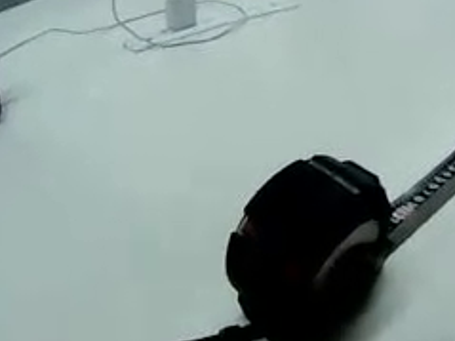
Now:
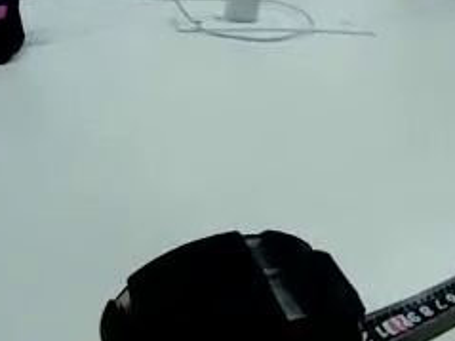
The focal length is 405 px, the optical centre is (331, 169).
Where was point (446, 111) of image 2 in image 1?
[381, 55]
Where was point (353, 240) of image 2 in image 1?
hidden
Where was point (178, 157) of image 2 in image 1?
[191, 150]
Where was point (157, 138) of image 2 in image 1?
[166, 141]
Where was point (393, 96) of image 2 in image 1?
[334, 54]
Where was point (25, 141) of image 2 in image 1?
[55, 181]
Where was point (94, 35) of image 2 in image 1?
[61, 78]
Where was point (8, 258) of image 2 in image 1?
[93, 270]
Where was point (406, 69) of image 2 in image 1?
[336, 29]
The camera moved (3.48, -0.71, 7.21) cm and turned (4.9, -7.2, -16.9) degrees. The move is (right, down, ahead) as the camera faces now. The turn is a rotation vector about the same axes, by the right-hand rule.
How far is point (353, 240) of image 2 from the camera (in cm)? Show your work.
Match in image 1: hidden, so can't triangulate
Depth by eye ≈ 24.0 cm
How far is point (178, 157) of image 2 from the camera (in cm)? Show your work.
Match in image 1: (191, 150)
Lens distortion: too large to triangulate
Depth by eye ≈ 26.4 cm
